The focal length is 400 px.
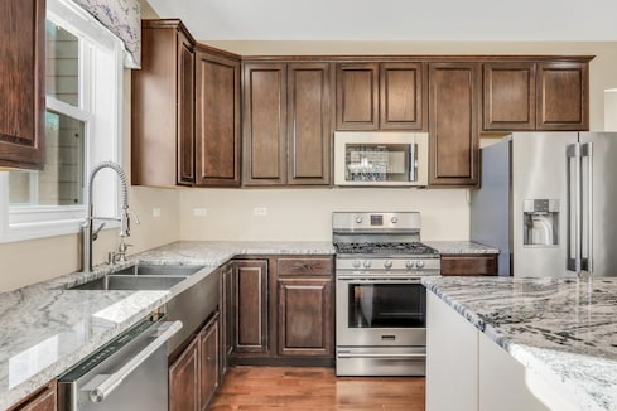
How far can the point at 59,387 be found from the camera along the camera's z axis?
97cm

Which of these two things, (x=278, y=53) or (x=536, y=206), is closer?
(x=536, y=206)

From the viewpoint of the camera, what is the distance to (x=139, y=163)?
2.67m

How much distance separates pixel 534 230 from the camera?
2742 mm

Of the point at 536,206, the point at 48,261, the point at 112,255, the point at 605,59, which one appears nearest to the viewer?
the point at 48,261

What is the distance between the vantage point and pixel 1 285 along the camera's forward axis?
1584 millimetres

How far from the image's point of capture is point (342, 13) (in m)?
2.93

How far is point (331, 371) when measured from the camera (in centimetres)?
299

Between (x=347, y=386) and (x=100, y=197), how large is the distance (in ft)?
6.60

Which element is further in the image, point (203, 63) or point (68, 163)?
point (203, 63)

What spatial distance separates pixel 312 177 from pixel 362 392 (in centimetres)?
161

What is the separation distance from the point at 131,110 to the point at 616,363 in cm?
275

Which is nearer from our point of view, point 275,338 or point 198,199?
point 275,338

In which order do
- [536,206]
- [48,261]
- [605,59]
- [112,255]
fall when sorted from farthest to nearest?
[605,59]
[536,206]
[112,255]
[48,261]

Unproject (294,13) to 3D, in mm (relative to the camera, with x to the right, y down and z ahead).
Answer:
(-101, -1440, 2940)

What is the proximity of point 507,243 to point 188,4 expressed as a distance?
284cm

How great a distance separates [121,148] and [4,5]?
4.87ft

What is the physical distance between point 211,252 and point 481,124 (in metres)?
2.33

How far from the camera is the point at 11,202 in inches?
69.5

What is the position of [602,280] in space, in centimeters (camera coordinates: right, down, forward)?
(128, 33, 172)

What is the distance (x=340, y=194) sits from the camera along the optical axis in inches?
140

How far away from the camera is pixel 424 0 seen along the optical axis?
2730mm

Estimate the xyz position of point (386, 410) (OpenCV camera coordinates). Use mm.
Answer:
(473, 1227, 2437)
